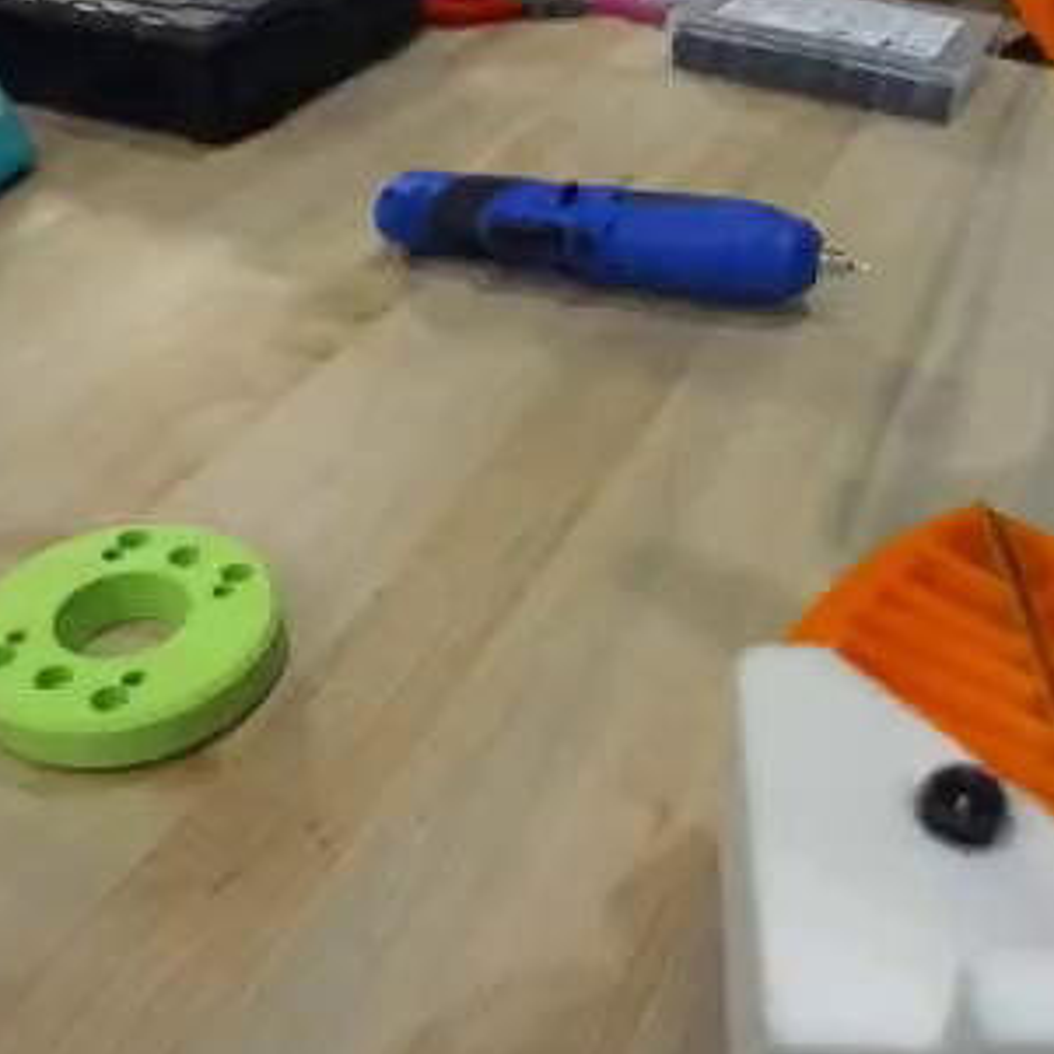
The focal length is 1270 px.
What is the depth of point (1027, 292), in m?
0.635
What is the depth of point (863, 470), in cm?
50.1
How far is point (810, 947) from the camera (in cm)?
9.6
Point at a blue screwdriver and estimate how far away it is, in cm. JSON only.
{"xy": [600, 229], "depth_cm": 56.8}
